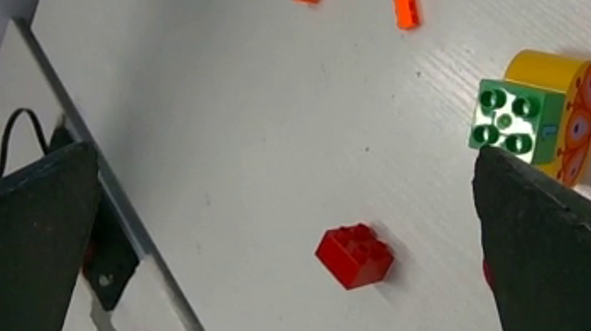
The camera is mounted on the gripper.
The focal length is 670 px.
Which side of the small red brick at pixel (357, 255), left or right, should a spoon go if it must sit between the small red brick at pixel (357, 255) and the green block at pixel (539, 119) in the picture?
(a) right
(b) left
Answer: a
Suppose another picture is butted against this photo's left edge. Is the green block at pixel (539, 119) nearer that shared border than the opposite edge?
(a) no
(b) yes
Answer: a
